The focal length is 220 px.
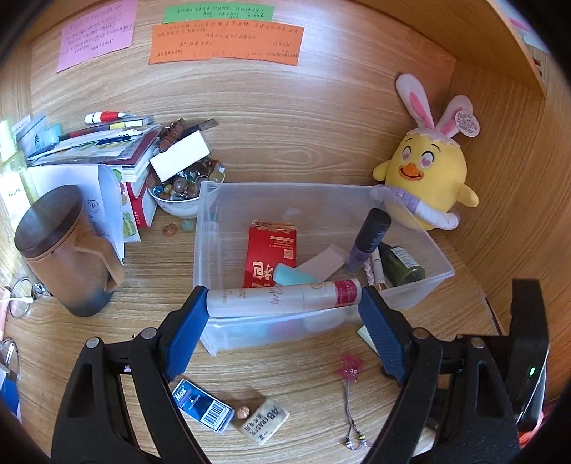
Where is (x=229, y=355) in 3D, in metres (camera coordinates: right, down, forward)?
(-0.051, 0.115, 0.174)

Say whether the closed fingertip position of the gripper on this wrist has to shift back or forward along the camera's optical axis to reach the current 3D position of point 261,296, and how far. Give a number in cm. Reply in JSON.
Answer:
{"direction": "back", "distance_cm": 2.3}

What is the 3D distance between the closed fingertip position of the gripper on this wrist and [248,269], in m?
0.108

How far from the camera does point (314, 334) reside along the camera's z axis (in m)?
0.200

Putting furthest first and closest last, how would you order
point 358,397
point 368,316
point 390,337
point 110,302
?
point 110,302 → point 358,397 → point 368,316 → point 390,337

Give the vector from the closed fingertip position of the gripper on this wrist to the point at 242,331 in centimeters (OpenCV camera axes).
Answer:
(-3.0, 3.7, 1.1)

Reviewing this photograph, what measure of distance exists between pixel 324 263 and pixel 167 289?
0.183 m

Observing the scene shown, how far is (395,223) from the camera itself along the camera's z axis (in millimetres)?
285

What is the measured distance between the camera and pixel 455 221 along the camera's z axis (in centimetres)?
27.2

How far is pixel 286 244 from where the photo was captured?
247mm

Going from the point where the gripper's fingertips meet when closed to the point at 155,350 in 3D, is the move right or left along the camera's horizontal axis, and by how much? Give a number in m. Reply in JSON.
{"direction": "left", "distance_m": 0.047}

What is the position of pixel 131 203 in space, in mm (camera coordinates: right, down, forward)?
(-189, -33, 219)

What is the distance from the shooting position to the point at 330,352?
0.620 feet

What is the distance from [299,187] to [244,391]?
226mm

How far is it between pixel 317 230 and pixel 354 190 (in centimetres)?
7.8

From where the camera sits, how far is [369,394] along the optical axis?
15.5 centimetres

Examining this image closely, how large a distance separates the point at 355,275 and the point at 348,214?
9.6 cm

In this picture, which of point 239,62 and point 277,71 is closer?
point 239,62

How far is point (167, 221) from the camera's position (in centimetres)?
28.3

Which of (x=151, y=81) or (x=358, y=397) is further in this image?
(x=151, y=81)

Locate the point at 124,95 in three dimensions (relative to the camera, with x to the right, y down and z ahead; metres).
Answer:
(-0.234, -0.196, 0.206)

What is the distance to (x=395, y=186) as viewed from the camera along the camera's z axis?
311 mm

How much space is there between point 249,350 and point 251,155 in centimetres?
28.0

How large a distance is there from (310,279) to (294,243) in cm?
5.0

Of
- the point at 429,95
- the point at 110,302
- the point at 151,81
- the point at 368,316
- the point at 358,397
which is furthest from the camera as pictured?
the point at 429,95

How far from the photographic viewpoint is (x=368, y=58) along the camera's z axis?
0.250 meters

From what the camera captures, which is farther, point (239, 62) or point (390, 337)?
point (239, 62)
